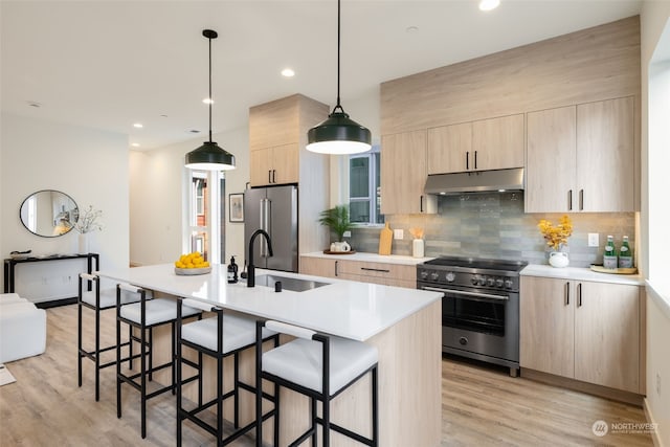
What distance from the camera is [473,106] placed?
3.40 meters

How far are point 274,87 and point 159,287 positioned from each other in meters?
2.70

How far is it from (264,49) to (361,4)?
1058 millimetres

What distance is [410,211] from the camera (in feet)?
12.5

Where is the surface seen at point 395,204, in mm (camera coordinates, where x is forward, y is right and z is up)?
(3914, 665, 208)

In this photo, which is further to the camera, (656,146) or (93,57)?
(93,57)

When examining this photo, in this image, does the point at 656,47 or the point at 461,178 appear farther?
the point at 461,178

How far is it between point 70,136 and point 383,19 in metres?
5.51

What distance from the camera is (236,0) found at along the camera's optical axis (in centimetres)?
249

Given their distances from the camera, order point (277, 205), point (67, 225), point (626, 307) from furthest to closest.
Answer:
point (67, 225)
point (277, 205)
point (626, 307)

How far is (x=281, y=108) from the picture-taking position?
14.7ft

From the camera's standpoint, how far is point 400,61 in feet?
11.3

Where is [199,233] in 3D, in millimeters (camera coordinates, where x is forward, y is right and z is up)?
(7098, -2716, -210)

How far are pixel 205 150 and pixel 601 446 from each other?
10.8ft

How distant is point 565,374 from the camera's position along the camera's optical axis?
275cm

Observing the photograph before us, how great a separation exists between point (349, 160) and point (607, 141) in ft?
9.05

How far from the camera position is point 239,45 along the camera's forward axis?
10.2ft

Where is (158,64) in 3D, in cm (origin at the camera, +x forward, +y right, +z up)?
(349, -174, 157)

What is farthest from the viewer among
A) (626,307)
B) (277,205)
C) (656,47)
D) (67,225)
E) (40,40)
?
(67,225)

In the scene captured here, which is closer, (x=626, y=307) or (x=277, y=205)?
(x=626, y=307)

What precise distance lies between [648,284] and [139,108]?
577cm

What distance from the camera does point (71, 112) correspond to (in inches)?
198

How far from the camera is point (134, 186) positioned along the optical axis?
27.2 ft
